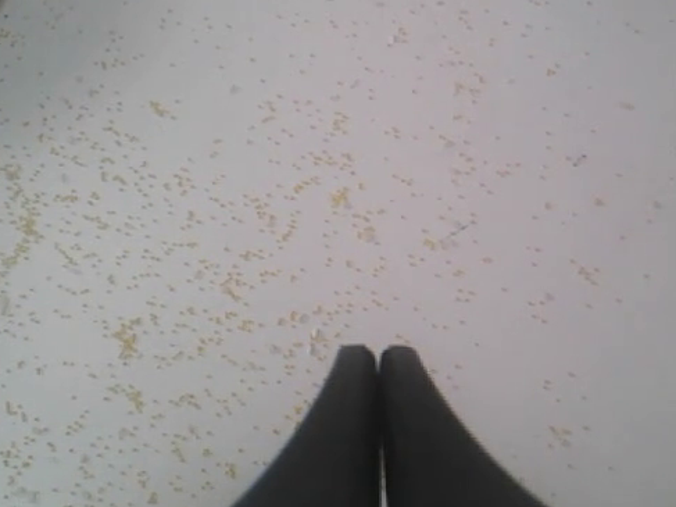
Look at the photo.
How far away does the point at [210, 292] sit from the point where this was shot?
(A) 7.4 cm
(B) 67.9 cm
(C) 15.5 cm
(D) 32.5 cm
D
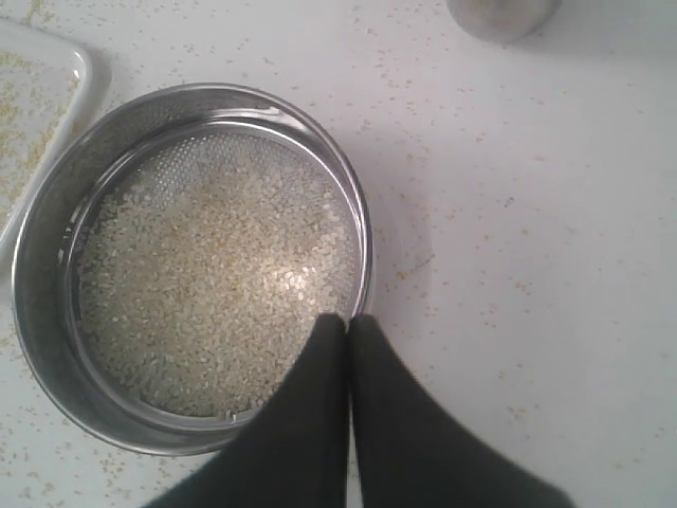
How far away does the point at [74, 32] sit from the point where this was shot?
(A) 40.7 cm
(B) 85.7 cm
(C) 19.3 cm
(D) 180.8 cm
A
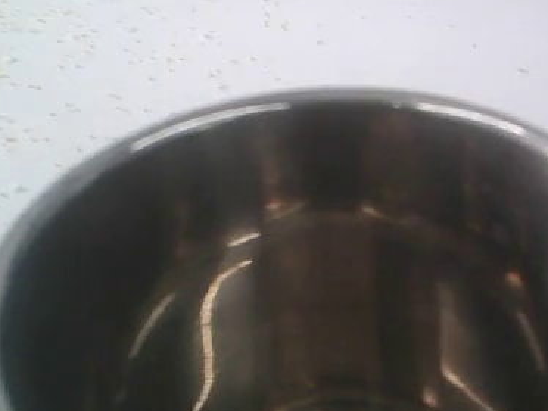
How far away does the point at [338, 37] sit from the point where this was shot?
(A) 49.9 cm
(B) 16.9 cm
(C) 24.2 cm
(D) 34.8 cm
D
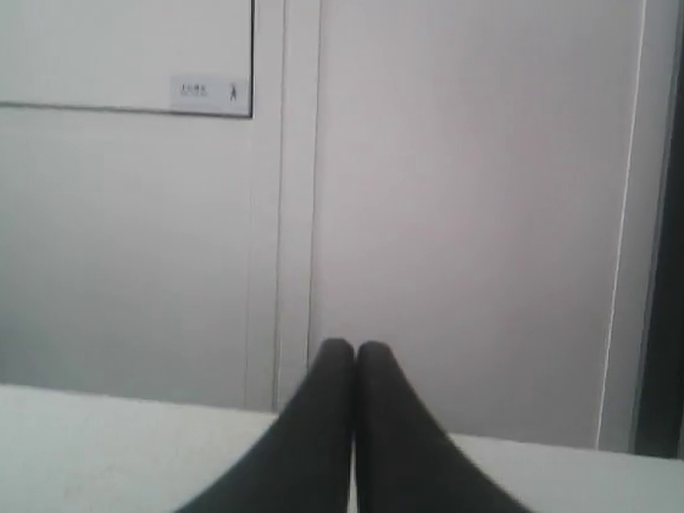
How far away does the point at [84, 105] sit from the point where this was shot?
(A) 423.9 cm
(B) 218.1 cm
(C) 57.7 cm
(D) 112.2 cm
D
